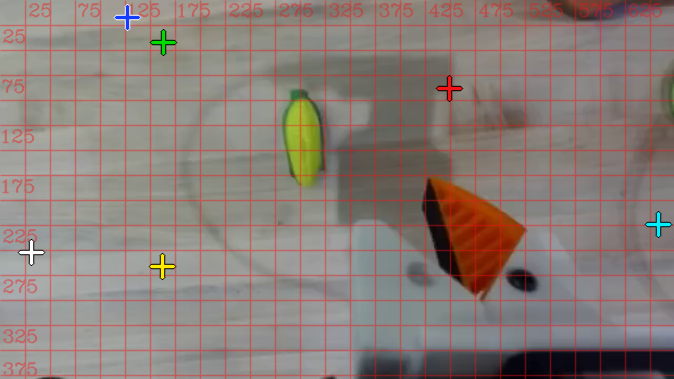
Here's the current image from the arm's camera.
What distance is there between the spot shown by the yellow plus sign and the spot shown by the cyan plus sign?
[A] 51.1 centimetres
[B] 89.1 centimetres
[A]
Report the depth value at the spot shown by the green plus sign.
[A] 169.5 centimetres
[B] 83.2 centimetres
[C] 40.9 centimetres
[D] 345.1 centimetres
[C]
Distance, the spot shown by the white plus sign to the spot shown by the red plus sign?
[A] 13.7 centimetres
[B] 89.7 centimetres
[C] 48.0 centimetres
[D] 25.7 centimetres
[C]
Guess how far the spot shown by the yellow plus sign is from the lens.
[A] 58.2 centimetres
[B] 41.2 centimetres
[B]
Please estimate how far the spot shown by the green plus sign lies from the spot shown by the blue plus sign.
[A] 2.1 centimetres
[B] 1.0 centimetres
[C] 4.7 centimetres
[C]
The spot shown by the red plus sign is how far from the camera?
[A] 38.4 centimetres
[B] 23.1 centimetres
[A]
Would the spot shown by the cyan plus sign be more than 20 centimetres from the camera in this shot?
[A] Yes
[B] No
[A]
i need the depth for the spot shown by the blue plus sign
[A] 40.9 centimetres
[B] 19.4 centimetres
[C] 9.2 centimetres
[A]
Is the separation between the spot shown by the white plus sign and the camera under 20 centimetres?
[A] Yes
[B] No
[B]
